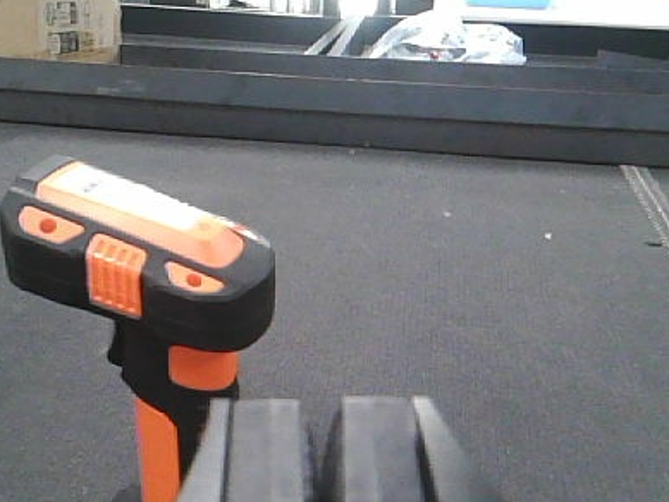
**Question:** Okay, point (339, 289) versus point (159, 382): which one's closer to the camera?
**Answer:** point (159, 382)

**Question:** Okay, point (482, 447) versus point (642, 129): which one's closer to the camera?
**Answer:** point (482, 447)

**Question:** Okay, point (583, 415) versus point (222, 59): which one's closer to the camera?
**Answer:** point (583, 415)

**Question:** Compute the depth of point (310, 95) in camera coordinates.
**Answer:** ~94.8 cm

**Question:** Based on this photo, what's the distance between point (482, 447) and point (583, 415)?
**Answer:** ~7.5 cm

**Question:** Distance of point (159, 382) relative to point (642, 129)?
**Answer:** ~71.6 cm

